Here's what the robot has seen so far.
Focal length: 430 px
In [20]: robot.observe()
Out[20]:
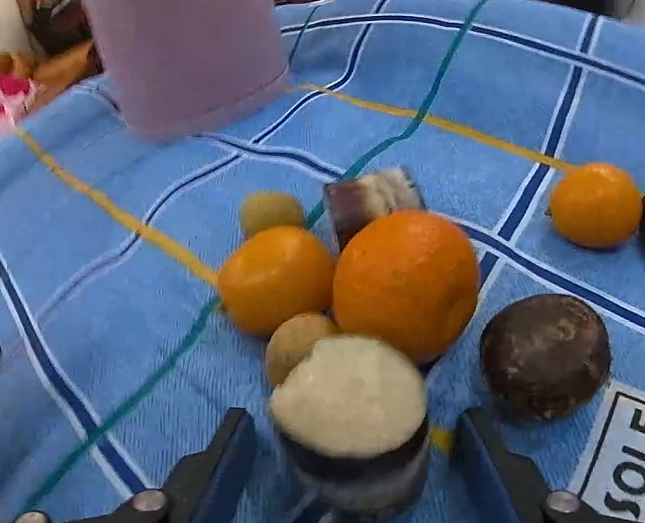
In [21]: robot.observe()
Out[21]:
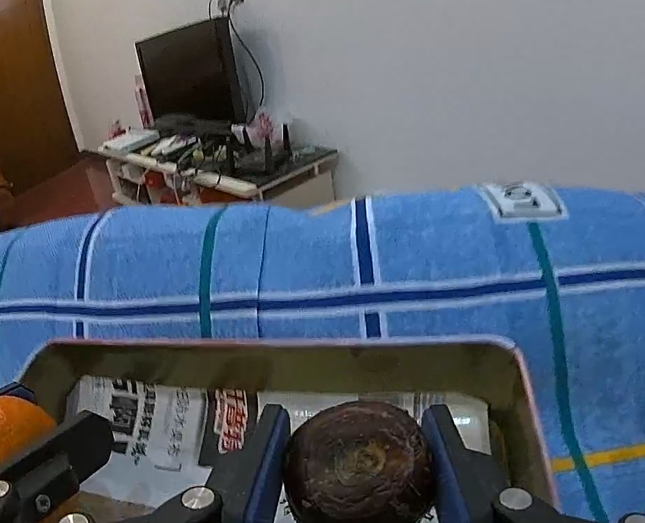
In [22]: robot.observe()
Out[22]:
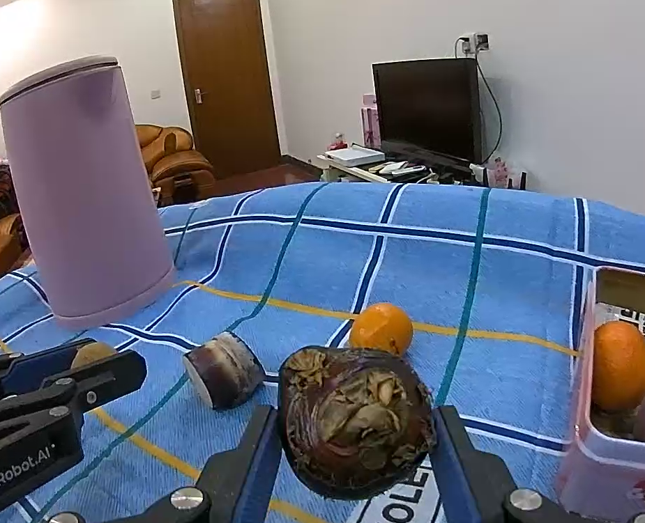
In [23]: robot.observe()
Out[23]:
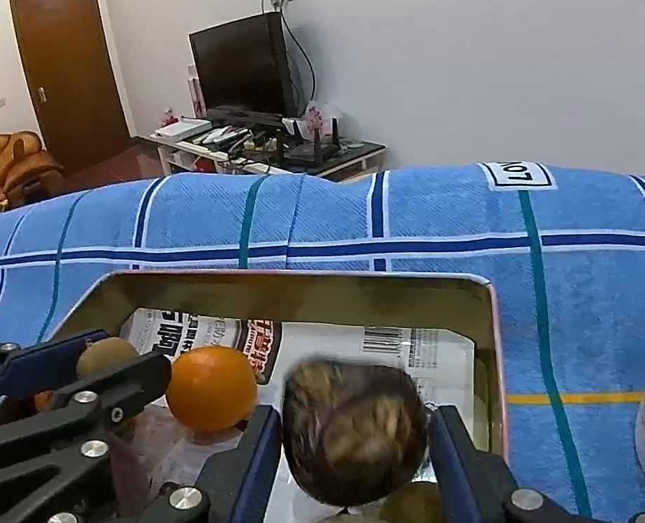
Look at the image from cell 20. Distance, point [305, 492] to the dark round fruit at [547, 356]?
approx 8.1 centimetres
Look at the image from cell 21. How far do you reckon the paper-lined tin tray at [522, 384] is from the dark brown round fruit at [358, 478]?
The distance is about 6.4 centimetres.
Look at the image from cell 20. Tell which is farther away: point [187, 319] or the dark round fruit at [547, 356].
Point [187, 319] is more distant.
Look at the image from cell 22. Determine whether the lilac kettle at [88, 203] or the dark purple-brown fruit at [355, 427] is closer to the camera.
Pretty sure it's the dark purple-brown fruit.
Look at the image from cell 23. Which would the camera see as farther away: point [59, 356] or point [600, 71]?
It would be point [600, 71].
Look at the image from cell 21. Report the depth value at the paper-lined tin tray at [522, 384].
12.0 centimetres or so.
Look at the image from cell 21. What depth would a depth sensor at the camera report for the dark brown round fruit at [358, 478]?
It's roughly 8.9 centimetres from the lens.
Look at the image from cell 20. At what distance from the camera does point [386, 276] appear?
It's about 12.0 centimetres away.
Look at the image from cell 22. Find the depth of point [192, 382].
Somewhere near 24.4 centimetres.
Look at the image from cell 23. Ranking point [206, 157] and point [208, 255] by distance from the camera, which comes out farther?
Point [206, 157] lies farther out.
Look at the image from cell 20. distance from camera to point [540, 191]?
Approximately 18.8 centimetres.
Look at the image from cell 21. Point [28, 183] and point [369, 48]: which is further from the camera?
It's point [28, 183].
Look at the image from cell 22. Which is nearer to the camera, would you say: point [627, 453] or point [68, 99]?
Point [627, 453] is the nearer one.
